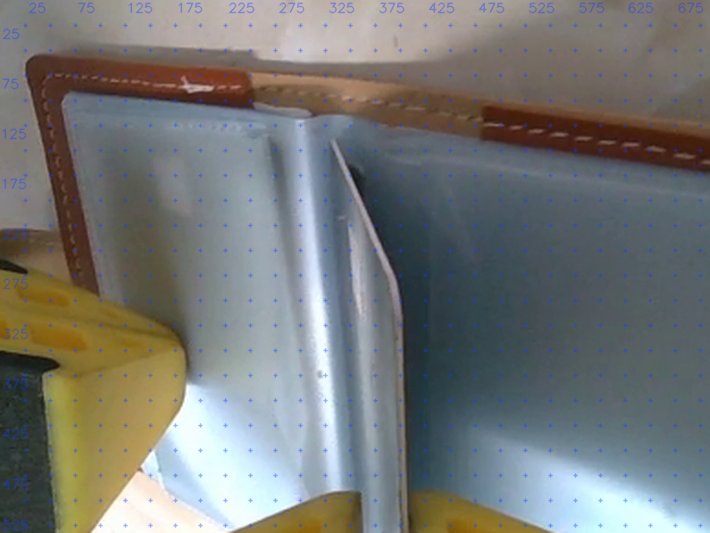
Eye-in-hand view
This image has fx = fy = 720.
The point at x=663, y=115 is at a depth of 9.0 cm.
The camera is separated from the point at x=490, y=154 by 10.1 cm.
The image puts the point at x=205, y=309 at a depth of 14.3 cm.
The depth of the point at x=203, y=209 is 13.3 cm.
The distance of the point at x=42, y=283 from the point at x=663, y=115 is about 11.9 cm.
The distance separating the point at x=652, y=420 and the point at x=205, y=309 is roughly 8.4 cm.
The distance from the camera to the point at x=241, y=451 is 15.3 cm.
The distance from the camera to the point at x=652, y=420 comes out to 10.2 cm.
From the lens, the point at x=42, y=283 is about 14.7 cm away.
